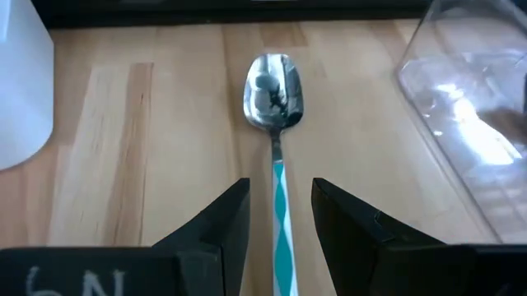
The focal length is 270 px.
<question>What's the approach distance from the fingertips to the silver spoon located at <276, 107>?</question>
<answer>about 0.070 meters</answer>
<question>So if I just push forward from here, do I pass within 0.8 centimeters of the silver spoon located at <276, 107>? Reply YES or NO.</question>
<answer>NO</answer>
